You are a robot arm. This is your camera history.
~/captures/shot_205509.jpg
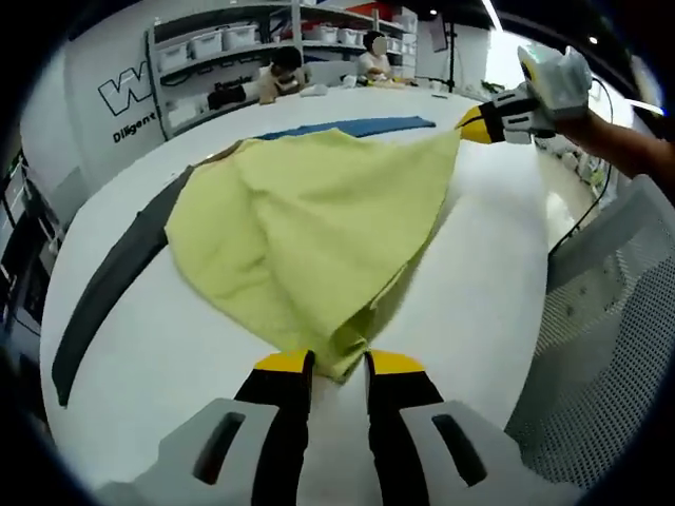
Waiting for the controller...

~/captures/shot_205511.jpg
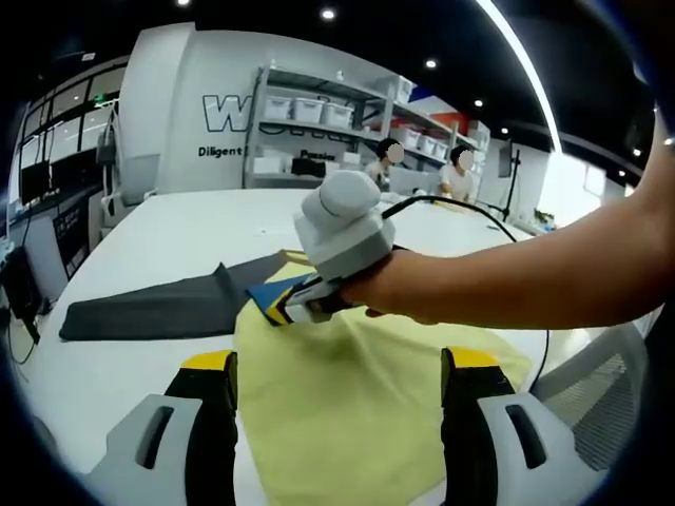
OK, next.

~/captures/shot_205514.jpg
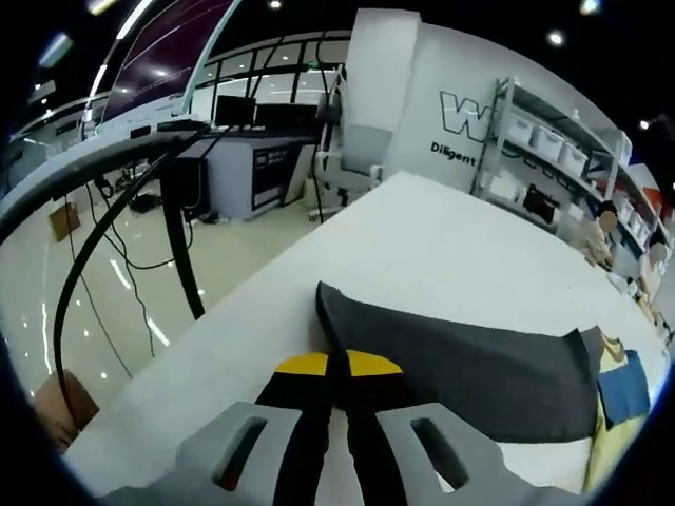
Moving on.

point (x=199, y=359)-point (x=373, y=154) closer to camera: Point (x=199, y=359)
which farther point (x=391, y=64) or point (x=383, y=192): Point (x=391, y=64)
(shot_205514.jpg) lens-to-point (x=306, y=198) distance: 2.388 meters
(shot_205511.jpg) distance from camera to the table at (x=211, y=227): 0.511 meters
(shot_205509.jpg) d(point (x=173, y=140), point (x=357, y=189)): 0.902 meters
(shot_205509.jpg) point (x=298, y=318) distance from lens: 0.140 meters
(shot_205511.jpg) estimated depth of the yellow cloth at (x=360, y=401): 0.180 meters
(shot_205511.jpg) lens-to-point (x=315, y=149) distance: 2.673 meters
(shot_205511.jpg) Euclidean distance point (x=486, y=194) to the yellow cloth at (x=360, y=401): 5.578 meters
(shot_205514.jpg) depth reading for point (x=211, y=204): 1.811 meters
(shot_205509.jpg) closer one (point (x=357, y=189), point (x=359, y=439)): Point (x=359, y=439)
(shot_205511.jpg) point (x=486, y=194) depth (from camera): 4.352 meters
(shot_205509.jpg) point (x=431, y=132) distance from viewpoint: 0.414 meters
